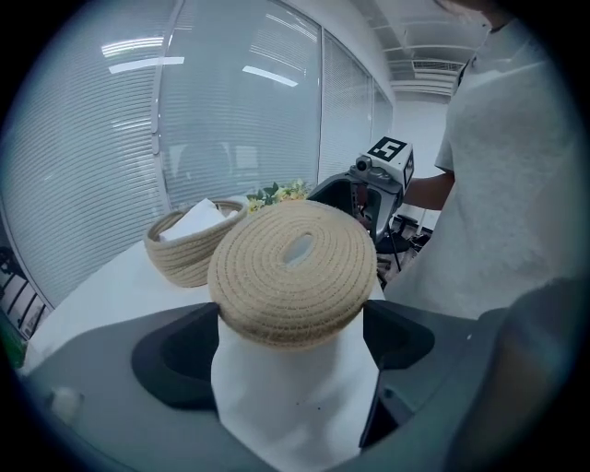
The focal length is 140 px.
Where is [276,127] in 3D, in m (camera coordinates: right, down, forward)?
(-0.116, -0.671, 0.728)

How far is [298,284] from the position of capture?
0.110 metres

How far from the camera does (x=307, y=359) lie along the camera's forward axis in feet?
0.367

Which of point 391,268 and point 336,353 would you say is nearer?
point 336,353

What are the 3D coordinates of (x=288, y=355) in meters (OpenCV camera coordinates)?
(-0.007, 0.122, 0.116)

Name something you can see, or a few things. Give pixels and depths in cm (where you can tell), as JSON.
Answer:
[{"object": "flat coiled-rope lid", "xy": [292, 271]}, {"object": "yellow flowers", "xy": [275, 192], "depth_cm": 46.9}]

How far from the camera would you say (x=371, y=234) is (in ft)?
0.545

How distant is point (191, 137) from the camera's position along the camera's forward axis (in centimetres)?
47.7

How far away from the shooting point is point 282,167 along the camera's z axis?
34.55 inches

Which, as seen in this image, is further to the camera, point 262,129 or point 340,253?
point 262,129

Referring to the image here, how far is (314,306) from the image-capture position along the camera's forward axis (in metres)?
0.082

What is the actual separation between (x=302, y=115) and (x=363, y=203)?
0.957 m

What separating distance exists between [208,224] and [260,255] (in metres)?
0.148

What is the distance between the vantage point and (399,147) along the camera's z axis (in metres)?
0.172

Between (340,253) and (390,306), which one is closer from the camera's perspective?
(390,306)

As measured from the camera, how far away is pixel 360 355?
0.112 m

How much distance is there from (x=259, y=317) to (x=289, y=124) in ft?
3.452

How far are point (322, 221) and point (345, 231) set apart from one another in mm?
27
